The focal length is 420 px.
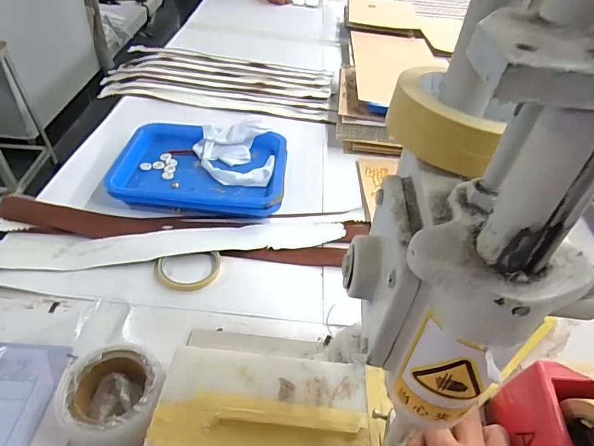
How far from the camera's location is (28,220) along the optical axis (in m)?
0.61

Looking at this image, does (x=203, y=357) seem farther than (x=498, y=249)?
Yes

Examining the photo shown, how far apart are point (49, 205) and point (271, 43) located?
862 mm

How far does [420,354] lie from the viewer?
23.9 cm

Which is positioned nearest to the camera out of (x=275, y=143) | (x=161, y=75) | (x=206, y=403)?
(x=206, y=403)

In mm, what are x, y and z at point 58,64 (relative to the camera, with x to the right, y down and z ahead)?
(-1026, -683, 1796)

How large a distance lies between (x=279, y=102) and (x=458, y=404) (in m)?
0.82

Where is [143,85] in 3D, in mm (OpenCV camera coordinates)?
(-360, -323, 979)

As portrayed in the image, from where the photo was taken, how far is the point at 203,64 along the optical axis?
106.6cm

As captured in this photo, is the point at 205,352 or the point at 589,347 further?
the point at 589,347

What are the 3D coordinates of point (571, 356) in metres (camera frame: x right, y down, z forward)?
(0.316, 0.153, 0.478)

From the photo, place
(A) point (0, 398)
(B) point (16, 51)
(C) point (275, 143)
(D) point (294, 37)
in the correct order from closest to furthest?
(A) point (0, 398) < (C) point (275, 143) < (D) point (294, 37) < (B) point (16, 51)

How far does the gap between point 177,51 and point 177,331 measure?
2.779 feet

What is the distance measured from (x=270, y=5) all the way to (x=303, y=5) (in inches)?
4.65

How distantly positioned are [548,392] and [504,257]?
0.23 m

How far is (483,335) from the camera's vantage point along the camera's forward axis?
20.2cm

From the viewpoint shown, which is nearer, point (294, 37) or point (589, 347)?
point (589, 347)

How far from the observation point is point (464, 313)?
20.0 cm

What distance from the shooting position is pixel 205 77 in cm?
102.3

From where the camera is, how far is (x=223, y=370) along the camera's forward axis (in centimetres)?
42.8

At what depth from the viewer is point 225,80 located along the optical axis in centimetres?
101.4

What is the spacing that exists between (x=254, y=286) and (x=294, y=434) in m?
0.24

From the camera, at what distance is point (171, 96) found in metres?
0.95
